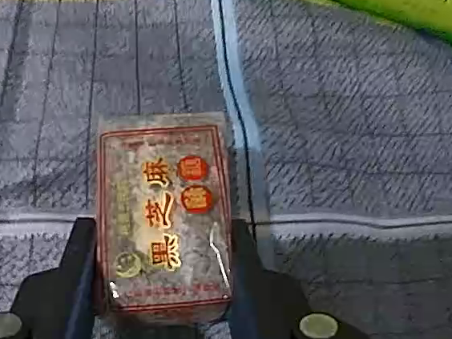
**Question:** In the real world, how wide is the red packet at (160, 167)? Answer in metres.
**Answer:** 0.029 metres

